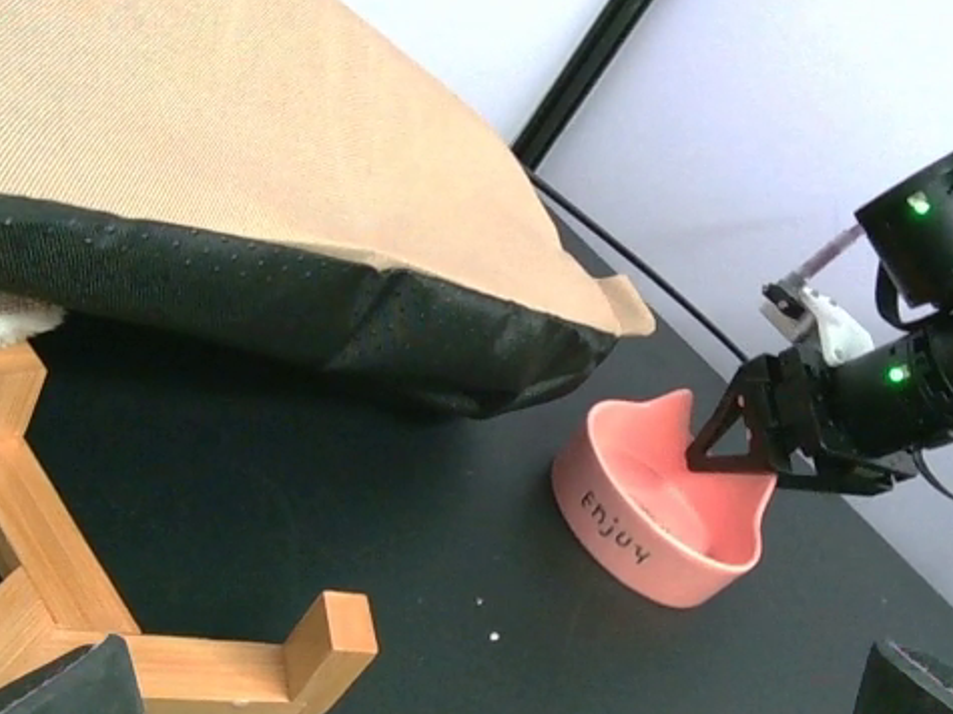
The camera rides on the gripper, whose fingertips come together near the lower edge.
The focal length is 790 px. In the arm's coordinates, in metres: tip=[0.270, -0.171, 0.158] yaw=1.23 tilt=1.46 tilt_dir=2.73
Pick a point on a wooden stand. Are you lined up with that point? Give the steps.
Wooden stand: at (55, 604)
Spot straight below the gripper: below the image
Offset right in the image: about -0.060 m
Offset up in the image: about 0.092 m
Image right, in the arm's axes = (cos(yaw), sin(yaw)) = (cos(1.23), sin(1.23)) = (0.334, 0.942)
Image up, in the arm's axes = (-sin(yaw), cos(yaw)) = (-0.942, 0.334)
Move = offset right * image right + offset up * image up = -0.060 * (0.334, 0.942) + 0.092 * (-0.942, 0.334) = (-0.107, -0.026) m
Target = tip + move = (0.270, -0.171) + (-0.107, -0.026) = (0.163, -0.197) m
Length of the move = sqrt((-0.107)^2 + (-0.026)^2) = 0.110 m
Lined up (within 0.02 m)? 0.110 >= 0.02, so no
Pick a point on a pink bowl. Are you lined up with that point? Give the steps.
Pink bowl: at (612, 500)
Spot straight below the gripper: below the image
Offset right in the image: about 0.144 m
Offset up in the image: about 0.256 m
Image right, in the arm's axes = (cos(yaw), sin(yaw)) = (cos(1.23), sin(1.23)) = (0.334, 0.942)
Image up, in the arm's axes = (-sin(yaw), cos(yaw)) = (-0.942, 0.334)
Move = offset right * image right + offset up * image up = 0.144 * (0.334, 0.942) + 0.256 * (-0.942, 0.334) = (-0.193, 0.221) m
Target = tip + move = (0.270, -0.171) + (-0.193, 0.221) = (0.077, 0.050) m
Length of the move = sqrt((-0.193)^2 + 0.221^2) = 0.293 m
Lined up (within 0.02 m)? 0.293 >= 0.02, so no
